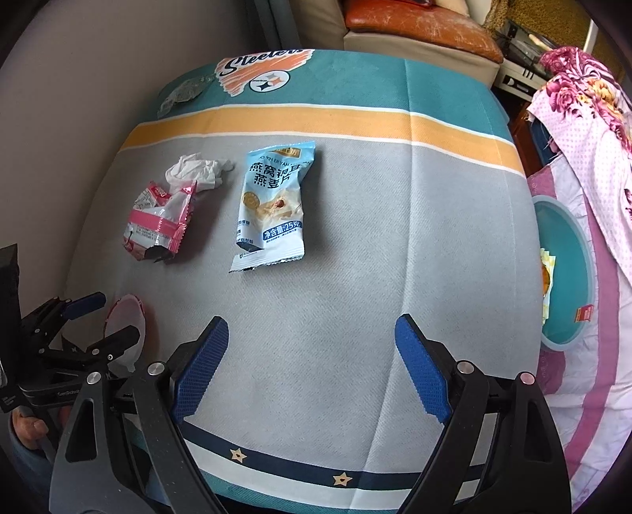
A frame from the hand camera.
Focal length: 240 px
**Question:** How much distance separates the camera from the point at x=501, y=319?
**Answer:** 15.9 centimeters

